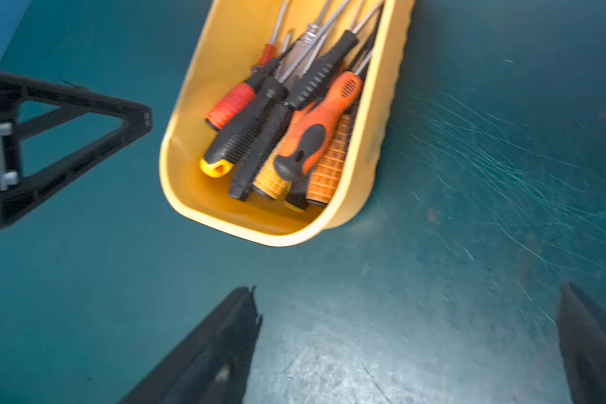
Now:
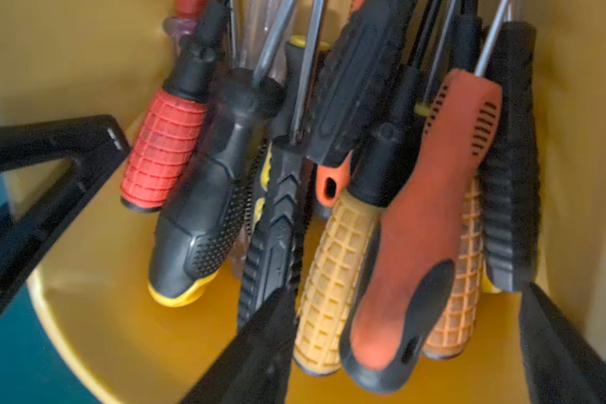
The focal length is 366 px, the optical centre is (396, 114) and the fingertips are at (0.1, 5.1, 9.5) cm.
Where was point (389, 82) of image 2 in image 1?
[325, 80]
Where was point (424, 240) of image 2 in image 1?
[316, 121]
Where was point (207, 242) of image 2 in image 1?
[236, 142]
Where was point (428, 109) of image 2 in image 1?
[332, 84]
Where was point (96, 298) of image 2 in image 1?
[183, 165]
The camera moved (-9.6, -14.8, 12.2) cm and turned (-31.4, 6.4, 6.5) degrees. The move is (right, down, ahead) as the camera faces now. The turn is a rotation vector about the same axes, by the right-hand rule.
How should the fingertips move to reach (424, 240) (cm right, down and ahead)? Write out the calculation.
Match in image 1: (316, 121)
Lens distortion: small
With the camera's turn undone = (316, 121) rotated by (31.4, -6.4, -6.5) degrees = (244, -89)
Shift in y = -89 - 240 = -329 px
Pixels from centre = -89 - 114 = -203 px
Depth = (focal length * move down - pixels from centre * move ahead) / shift = (366 * (-14.8) - (-203) * 12.2) / (-329) = (-5416.8 - (-2476.6)) / (-329) = -2940.2 / (-329) = 8.9 cm
Right of the camera ≈ 0.7 cm
Down from the camera ≈ 2.9 cm
From the fingertips = (right, down, depth) - fingertips = (0.7, 2.9, 8.9) - (0.1, 5.1, 9.5) = (0.6, -2.2, -0.6) cm
Between the fingers? no
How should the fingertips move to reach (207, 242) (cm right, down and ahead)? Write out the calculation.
Match in image 1: (236, 142)
Lens distortion: small
With the camera's turn undone = (236, 142) rotated by (31.4, -6.4, -6.5) degrees = (155, -52)
Shift in y = -52 - 242 = -294 px
Pixels from centre = -52 - 114 = -166 px
Depth = (focal length * move down - pixels from centre * move ahead) / shift = (366 * (-14.8) - (-166) * 12.2) / (-294) = (-5416.8 - (-2025.2)) / (-294) = -3391.6 / (-294) = 11.5 cm
Right of the camera ≈ -6.0 cm
Down from the camera ≈ 3.8 cm
From the fingertips = (right, down, depth) - fingertips = (-6.0, 3.8, 11.5) - (0.1, 5.1, 9.5) = (-6.1, -1.3, 2.0) cm
Between the fingers? no
